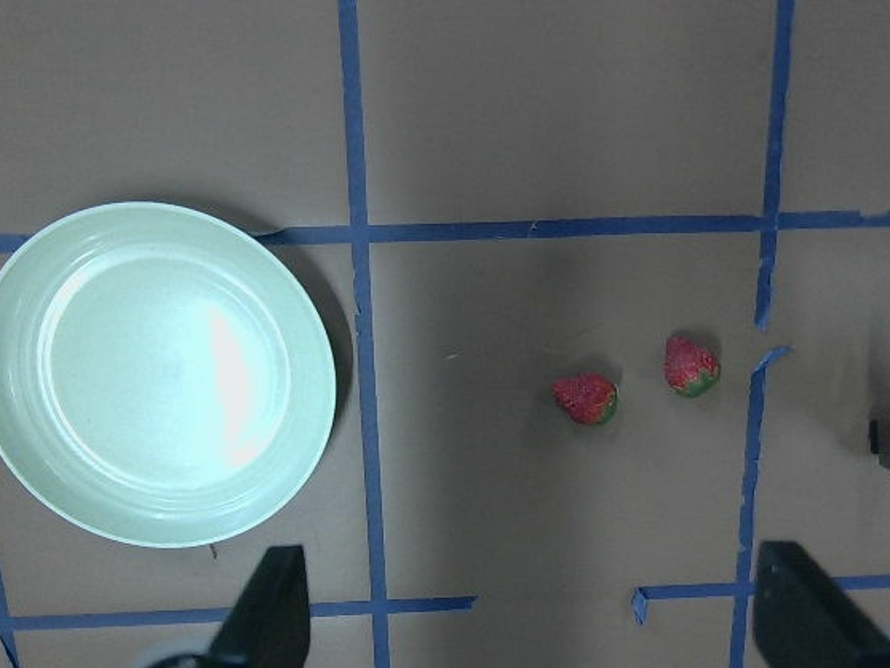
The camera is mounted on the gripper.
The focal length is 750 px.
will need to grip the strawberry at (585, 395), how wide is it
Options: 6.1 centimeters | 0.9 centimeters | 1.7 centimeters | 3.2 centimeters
3.2 centimeters
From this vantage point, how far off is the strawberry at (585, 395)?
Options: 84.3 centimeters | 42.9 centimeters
42.9 centimeters
